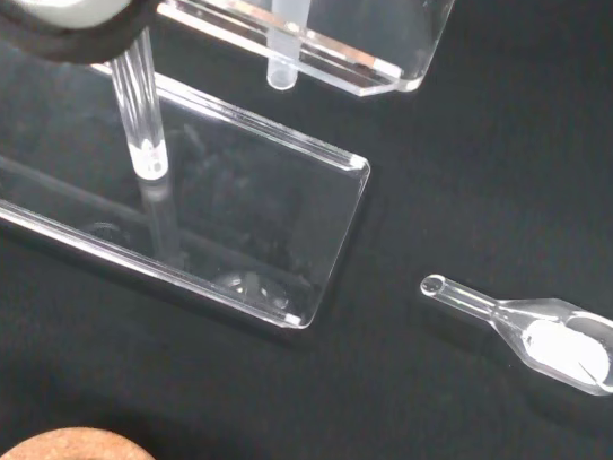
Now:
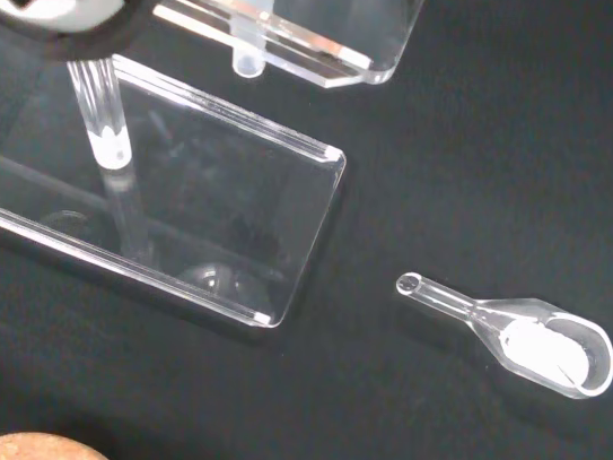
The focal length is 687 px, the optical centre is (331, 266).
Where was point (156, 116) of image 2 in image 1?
[190, 129]
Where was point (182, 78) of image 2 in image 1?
[213, 93]
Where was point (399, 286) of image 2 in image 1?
[423, 287]
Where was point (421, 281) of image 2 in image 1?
[445, 283]
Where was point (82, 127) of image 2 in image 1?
[123, 140]
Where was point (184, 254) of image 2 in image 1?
[217, 260]
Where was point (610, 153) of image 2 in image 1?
out of view
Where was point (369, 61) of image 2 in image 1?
[400, 71]
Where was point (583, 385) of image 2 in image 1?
[604, 382]
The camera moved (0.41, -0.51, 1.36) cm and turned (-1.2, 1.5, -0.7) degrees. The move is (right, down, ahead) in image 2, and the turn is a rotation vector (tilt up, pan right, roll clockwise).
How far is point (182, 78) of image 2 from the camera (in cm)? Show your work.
Same point in image 1: (213, 93)
Lens distortion: small
Without the rotation = (213, 93) rotated by (1.2, -1.5, 0.7) degrees = (196, 75)
Disparity in x = 196 − 182 = 14 px
Pixels from centre = 196 − 331 = -135 px
Depth = (focal length × move right − pixels from centre × move ahead) ÷ disparity = (687 × 0.41 − (-135) × 1.36) ÷ 14 = (281.67 − (-183.6)) ÷ 14 = 465.27 ÷ 14 = 33.2 cm
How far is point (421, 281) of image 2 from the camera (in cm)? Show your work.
Same point in image 1: (445, 283)
Lens distortion: small
Without the rotation = (445, 283) rotated by (1.2, -1.5, 0.7) degrees = (426, 270)
Disparity in y = 270 − 281 = -11 px
Pixels from centre = 270 − 266 = 4 px
Depth = (focal length × move down − pixels from centre × move ahead) ÷ disparity = (687 × (-0.51) − 4 × 1.36) ÷ (-11) = (-350.37 − 5.44) ÷ (-11) = -355.81 ÷ (-11) = 32.3 cm
